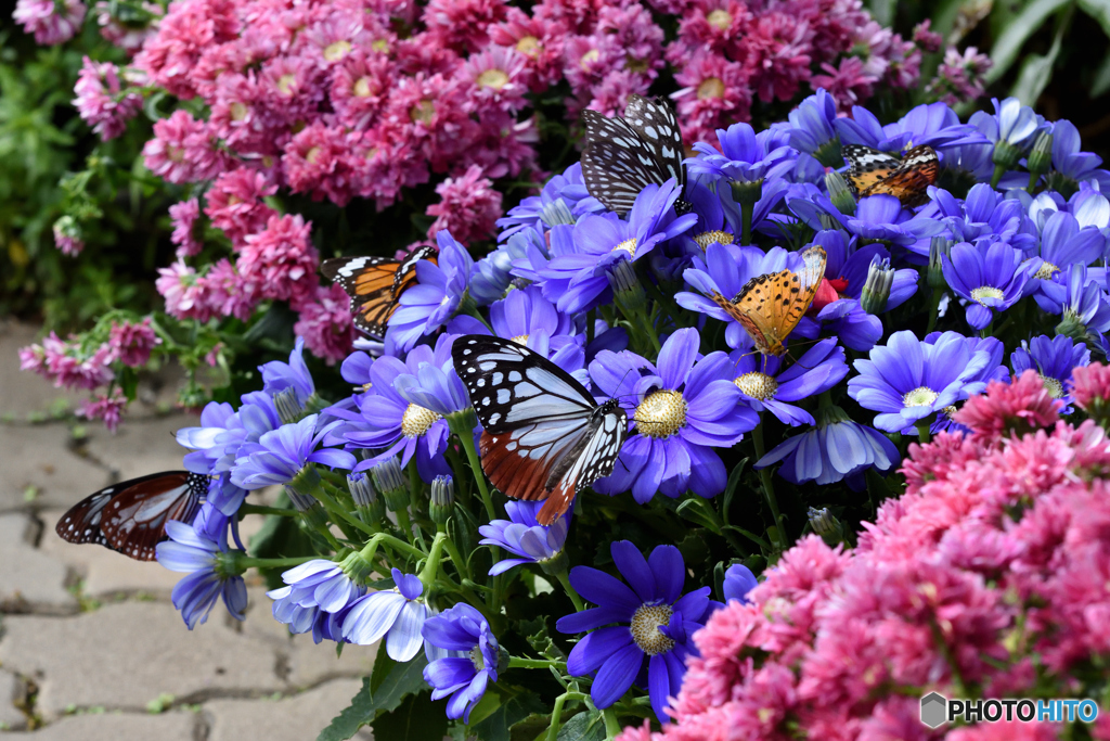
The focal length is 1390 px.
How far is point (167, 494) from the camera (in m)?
0.55
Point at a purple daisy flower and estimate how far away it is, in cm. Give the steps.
Position in the image: (637, 624)
Edge pixels: (610, 704), (657, 547)
Size in pixels = sqrt((657 - 610)**2 + (704 - 547)**2) = 164 px
Physical size ~ 5.3 cm
Depth = focal length * physical size / size in pixels = 1390 * 5.3 / 164 = 44.9 cm
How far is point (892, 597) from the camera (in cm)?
32.8
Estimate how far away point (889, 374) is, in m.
0.45
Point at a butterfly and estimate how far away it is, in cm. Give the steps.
Position in the image: (538, 423)
Edge pixels: (464, 334), (586, 485)
Size in pixels = sqrt((586 - 464)**2 + (485 - 334)**2) = 194 px
Physical size ~ 6.3 cm
Depth = focal length * physical size / size in pixels = 1390 * 6.3 / 194 = 45.1 cm
